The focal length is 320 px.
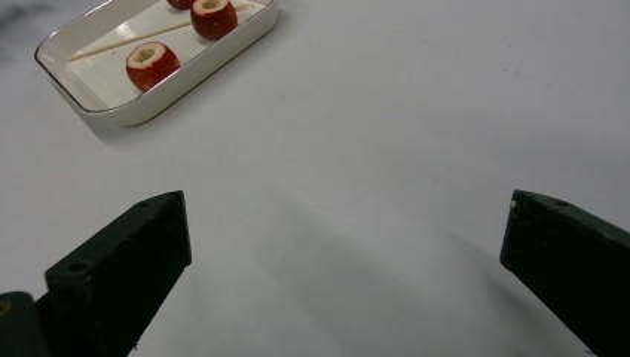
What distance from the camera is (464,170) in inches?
5.02

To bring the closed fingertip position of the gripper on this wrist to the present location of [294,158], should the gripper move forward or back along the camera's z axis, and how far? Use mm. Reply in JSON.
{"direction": "forward", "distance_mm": 37}

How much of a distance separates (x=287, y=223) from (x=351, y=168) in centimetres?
3.6

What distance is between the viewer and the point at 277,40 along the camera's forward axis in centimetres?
21.0

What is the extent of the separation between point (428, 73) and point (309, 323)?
131 mm

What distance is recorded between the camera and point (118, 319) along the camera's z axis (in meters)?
0.061

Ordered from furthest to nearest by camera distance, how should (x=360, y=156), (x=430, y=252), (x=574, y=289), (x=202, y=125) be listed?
(x=202, y=125), (x=360, y=156), (x=430, y=252), (x=574, y=289)

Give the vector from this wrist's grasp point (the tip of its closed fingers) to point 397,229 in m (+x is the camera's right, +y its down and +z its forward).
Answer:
(0.022, 0.010, 0.007)

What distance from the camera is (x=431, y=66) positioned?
16.6cm

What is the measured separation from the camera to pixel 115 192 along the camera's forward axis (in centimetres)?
16.1

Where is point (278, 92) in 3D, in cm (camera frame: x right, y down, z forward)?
(-1.9, -4.8, 17.8)

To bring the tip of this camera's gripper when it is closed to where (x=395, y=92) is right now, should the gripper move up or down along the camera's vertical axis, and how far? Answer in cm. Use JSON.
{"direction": "up", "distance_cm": 5.1}

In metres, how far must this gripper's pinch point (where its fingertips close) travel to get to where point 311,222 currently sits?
0.021

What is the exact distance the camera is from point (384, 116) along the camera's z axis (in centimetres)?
15.2

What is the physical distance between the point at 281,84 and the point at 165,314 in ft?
0.418

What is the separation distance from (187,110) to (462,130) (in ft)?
0.481

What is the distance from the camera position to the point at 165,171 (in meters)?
0.162

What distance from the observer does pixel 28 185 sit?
0.583 ft

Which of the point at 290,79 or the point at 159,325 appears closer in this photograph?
the point at 159,325

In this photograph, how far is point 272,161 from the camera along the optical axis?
0.151 meters

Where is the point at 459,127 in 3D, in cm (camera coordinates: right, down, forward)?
(6.4, -2.3, 14.0)

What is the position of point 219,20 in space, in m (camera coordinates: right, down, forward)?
(-0.061, -0.103, 0.207)

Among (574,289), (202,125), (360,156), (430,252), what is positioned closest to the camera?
(574,289)

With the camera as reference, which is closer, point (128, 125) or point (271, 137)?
point (271, 137)

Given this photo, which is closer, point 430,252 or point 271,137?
point 430,252

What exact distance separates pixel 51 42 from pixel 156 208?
25.7 centimetres

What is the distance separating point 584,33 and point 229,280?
0.201m
